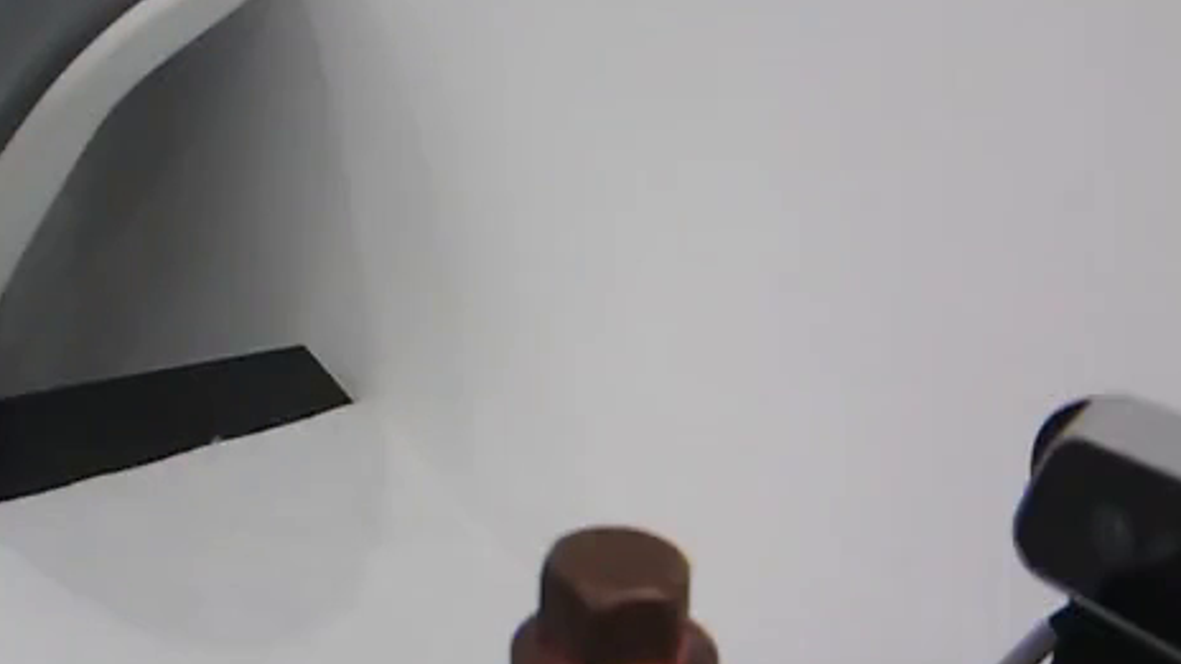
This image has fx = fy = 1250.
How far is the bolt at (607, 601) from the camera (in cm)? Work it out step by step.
True size ≈ 1.2 cm
Endpoints: (540, 601), (688, 601)
Size in the image = 688 − 540 = 148 px
Depth = focal length × true size ÷ size in the image = 1250 × 1.2 ÷ 148 = 10.1 cm
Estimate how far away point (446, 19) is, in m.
0.565
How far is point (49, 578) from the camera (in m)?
0.481
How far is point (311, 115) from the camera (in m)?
0.613
